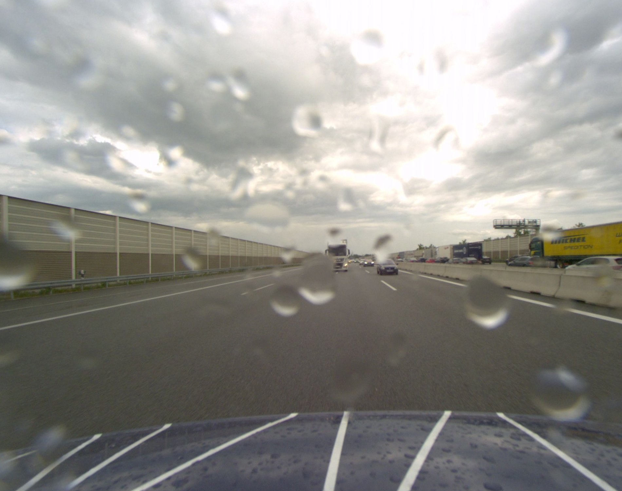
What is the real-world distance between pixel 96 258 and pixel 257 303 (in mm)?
18812

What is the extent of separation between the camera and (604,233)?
70.8ft

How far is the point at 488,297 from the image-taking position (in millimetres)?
10509

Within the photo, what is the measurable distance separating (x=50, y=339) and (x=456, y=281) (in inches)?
703

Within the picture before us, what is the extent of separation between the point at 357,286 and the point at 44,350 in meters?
13.2

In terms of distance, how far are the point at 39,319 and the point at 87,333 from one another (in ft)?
13.2

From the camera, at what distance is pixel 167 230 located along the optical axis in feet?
111

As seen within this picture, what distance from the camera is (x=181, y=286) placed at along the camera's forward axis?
72.2ft

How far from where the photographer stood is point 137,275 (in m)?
26.4

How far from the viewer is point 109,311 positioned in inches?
468

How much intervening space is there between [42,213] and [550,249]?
4221 cm

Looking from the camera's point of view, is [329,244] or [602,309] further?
[329,244]

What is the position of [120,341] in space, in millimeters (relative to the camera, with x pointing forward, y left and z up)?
(7025, 4092, -2124)

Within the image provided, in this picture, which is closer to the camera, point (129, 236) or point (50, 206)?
point (50, 206)

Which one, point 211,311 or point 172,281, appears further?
point 172,281

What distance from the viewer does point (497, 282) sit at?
13.1m

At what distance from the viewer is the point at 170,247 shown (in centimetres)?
3440

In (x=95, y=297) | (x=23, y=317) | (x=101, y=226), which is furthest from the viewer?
(x=101, y=226)

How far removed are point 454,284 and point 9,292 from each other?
24.9 m

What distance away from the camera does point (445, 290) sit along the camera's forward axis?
13.1 metres

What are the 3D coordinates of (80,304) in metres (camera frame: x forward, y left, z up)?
(14.52, 10.03, -2.67)

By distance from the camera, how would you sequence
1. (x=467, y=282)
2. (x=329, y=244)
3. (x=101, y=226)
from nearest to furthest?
1. (x=467, y=282)
2. (x=101, y=226)
3. (x=329, y=244)

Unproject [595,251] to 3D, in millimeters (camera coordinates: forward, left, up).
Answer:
(22431, -24238, -434)
